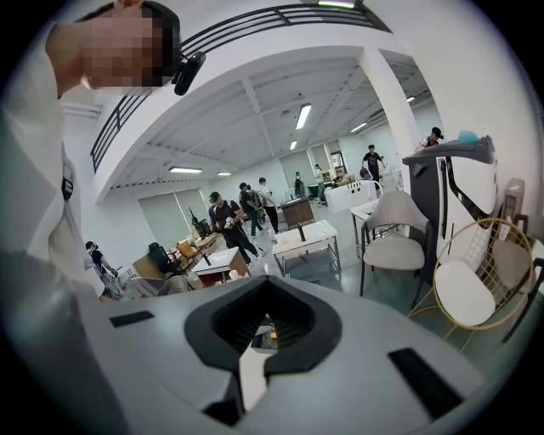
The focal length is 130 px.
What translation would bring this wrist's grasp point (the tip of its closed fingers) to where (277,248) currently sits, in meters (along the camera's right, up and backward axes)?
(0.084, -0.324, -1.227)

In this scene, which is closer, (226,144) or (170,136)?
(170,136)

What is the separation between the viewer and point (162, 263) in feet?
9.604

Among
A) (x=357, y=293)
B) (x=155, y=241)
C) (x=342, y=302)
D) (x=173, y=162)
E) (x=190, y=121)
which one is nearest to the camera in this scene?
(x=342, y=302)

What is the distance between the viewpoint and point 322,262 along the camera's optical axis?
136.3cm

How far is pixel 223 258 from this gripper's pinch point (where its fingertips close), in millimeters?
1709

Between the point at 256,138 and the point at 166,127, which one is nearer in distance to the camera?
the point at 166,127

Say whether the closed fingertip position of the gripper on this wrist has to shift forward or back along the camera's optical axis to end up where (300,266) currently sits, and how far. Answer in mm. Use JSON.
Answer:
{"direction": "forward", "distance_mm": 1348}

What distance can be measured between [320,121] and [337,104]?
113.6 cm

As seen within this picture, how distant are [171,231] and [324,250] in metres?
4.646

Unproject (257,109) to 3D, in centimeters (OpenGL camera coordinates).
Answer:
(-20.7, 174.8, -180.7)

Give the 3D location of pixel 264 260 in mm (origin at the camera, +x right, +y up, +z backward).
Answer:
(-114, -977, -2551)

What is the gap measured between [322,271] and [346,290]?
39.4cm

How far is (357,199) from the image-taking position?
3.384 meters

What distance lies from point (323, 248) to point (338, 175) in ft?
14.340

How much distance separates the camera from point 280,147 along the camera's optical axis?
4884 mm

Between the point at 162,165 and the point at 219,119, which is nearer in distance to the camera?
the point at 219,119

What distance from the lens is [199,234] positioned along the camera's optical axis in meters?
4.611

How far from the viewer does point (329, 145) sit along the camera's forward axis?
463.2 cm

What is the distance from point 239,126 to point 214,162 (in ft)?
6.056

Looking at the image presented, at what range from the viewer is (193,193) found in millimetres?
4784

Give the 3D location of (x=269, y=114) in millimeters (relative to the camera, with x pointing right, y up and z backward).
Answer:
(-27, 2131, -2366)

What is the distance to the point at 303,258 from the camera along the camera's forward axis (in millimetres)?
1568

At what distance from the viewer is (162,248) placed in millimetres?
3078

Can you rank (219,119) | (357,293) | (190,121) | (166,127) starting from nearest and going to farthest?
(357,293) < (166,127) < (190,121) < (219,119)

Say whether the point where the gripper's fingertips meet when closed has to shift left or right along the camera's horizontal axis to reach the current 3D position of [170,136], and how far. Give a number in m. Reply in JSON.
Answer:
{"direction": "left", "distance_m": 1.785}

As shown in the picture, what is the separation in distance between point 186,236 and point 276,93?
5.114 meters
